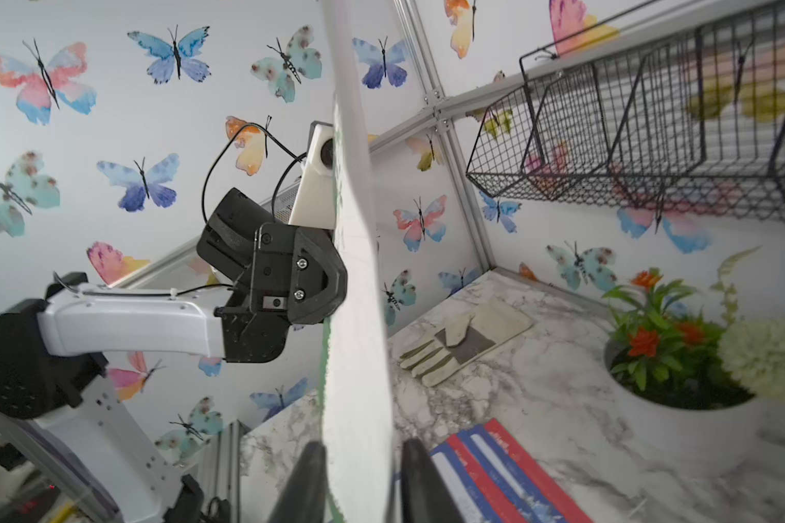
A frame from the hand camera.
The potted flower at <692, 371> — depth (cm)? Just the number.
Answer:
32.8
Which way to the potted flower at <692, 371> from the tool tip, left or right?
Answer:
right
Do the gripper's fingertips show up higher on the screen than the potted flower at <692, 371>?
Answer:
no
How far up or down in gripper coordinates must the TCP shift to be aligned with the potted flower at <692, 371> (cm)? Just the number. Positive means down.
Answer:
14.3
